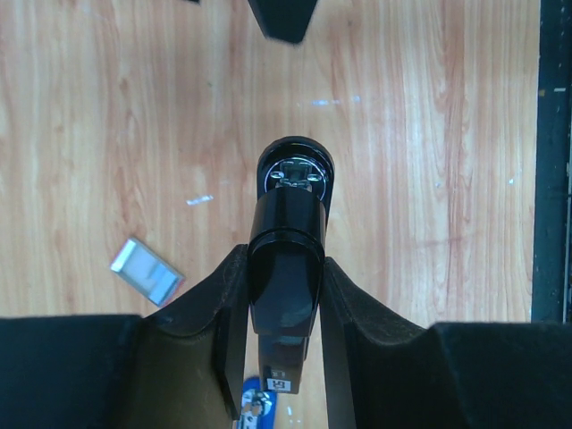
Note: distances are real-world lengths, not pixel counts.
distance between the point at <71, 56> and the point at <9, 266> = 231 millimeters
the point at <76, 41> camera depth = 341 millimeters
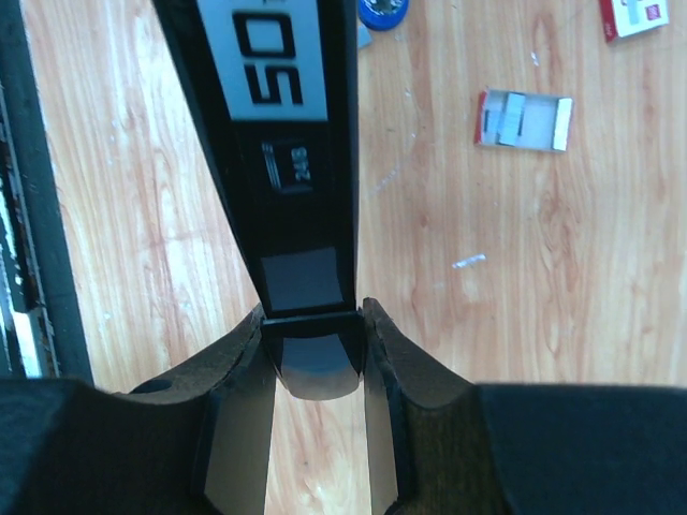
distance between the point at <634, 85> and the point at <213, 413> = 383 millimeters
the point at <375, 235> camera depth = 315 millimeters
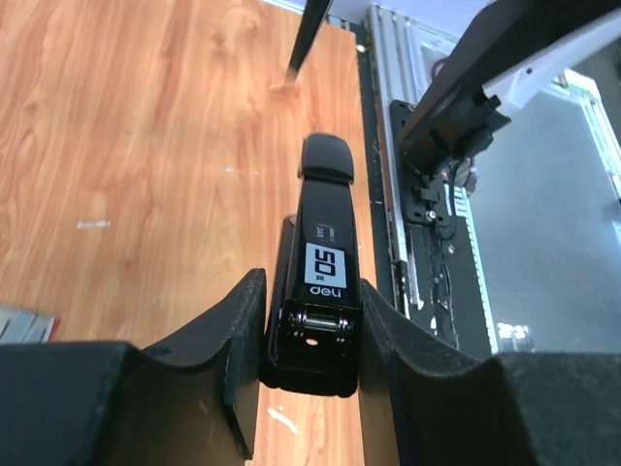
distance between the point at <427, 50> and the point at <177, 380> = 732 millimeters
the point at <427, 50> camera depth = 660 millimeters
